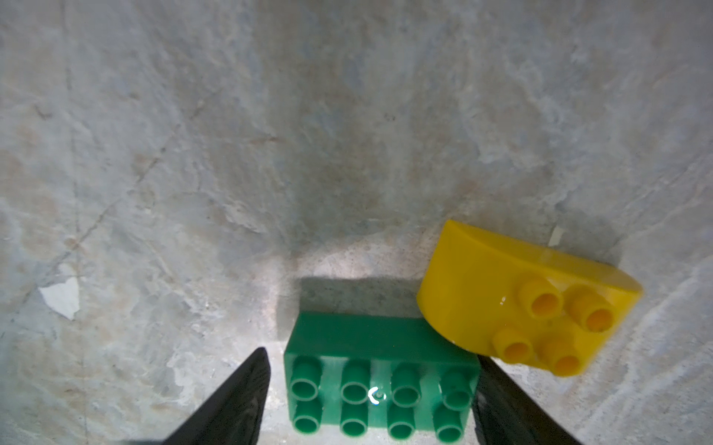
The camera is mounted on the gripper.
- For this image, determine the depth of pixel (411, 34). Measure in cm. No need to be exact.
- 7 centimeters, roughly.
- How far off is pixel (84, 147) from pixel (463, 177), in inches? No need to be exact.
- The distance is about 5 inches.
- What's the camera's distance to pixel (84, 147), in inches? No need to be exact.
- The camera is 3 inches from pixel (84, 147).
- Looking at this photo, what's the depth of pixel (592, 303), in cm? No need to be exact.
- Depth: 7 centimeters.
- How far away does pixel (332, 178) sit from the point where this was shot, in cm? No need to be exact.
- Around 8 centimeters.
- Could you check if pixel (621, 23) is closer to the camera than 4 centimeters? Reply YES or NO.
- NO
